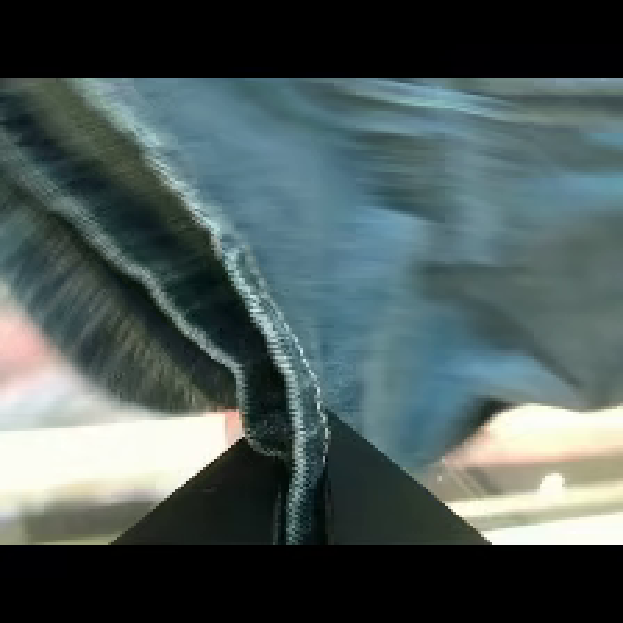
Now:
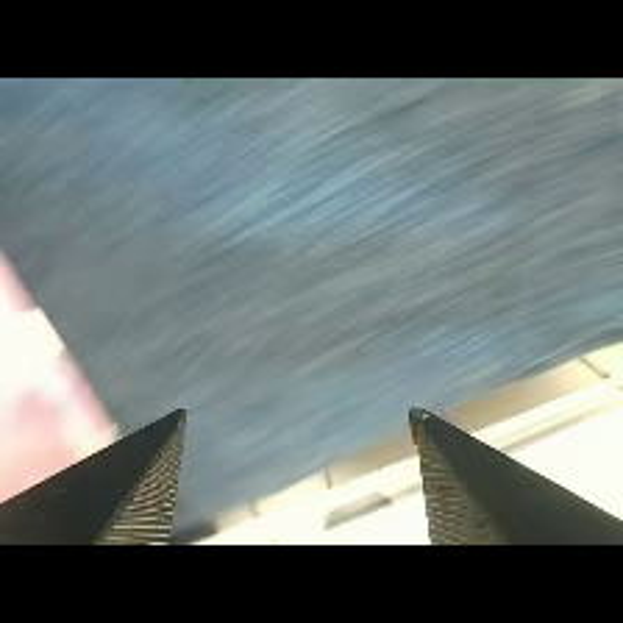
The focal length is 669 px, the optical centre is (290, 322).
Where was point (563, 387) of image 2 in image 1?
out of view
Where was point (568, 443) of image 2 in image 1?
out of view
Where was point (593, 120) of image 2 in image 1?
out of view
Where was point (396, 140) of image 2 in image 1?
out of view
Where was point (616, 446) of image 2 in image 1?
out of view
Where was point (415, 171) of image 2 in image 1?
out of view
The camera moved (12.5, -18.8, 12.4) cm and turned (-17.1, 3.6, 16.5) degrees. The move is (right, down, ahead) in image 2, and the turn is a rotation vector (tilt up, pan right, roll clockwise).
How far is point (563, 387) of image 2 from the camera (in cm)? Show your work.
In image 1: out of view, so can't triangulate
Depth by eye ≈ 42.7 cm
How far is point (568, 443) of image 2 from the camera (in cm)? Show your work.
In image 1: out of view, so can't triangulate
Depth by eye ≈ 45.0 cm
